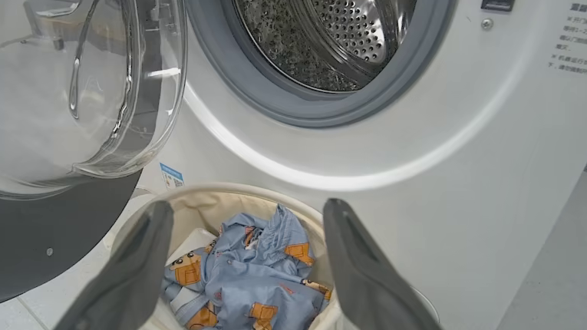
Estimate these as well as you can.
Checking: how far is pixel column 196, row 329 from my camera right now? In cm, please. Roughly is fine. about 46cm
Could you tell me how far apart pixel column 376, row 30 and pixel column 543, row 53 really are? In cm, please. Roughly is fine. about 49cm
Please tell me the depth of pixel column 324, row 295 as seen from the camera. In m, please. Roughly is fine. about 0.45m
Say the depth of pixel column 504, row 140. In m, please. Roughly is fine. about 0.34m
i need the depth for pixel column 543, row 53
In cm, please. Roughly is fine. about 29cm
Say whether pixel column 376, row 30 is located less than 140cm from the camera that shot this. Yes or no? yes
